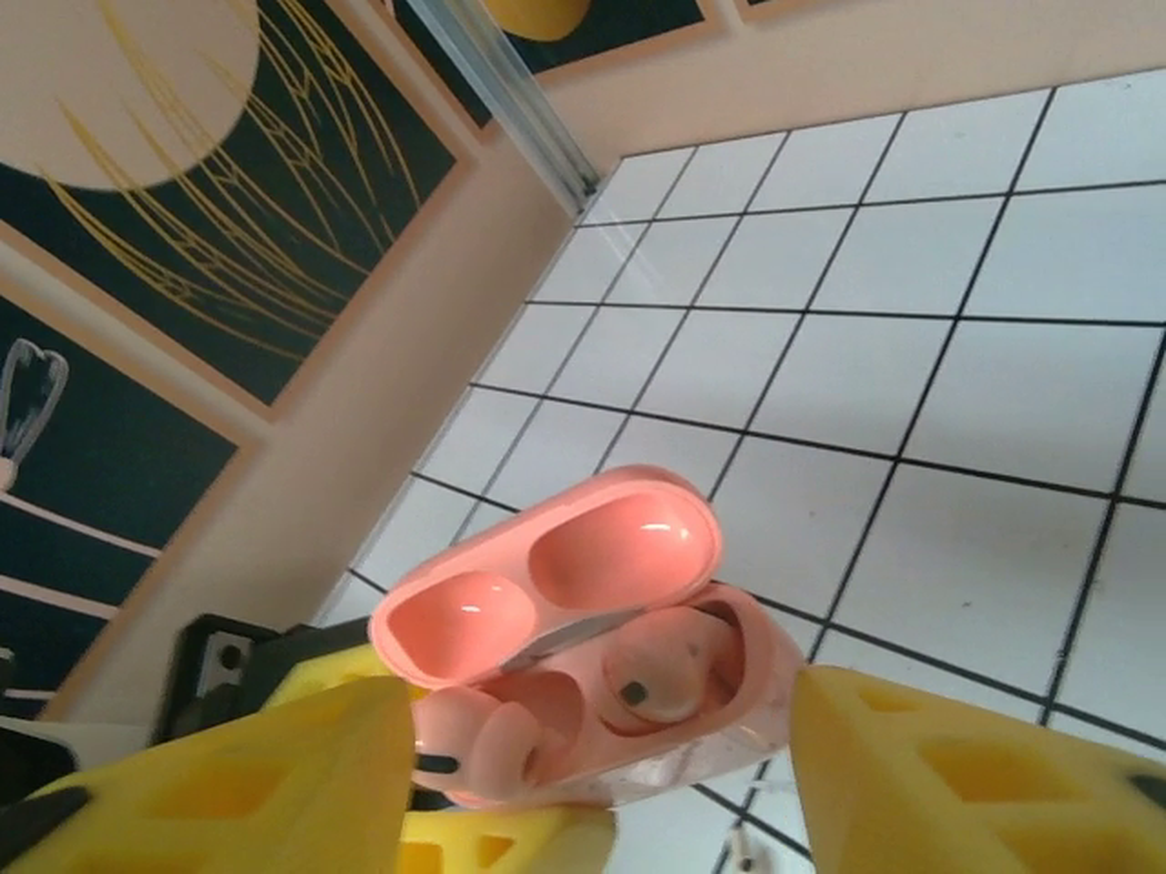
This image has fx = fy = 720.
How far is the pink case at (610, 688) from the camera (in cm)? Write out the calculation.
True span ~ 4.8 cm
Endpoints: (508, 524), (673, 788)
Span in pixels = sqrt((673 - 508)**2 + (788 - 524)**2) = 311 px
Distance from the camera = focal length * true span / span in pixels = 720 * 4.8 / 311 = 11.1 cm
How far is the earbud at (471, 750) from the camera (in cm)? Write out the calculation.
True span ~ 1.4 cm
Endpoints: (465, 791), (481, 692)
Span in pixels = sqrt((481 - 465)**2 + (791 - 692)**2) = 100 px
Distance from the camera = focal length * true span / span in pixels = 720 * 1.4 / 100 = 10.1 cm
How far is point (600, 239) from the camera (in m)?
0.697
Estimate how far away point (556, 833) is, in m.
0.110
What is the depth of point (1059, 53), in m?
0.462
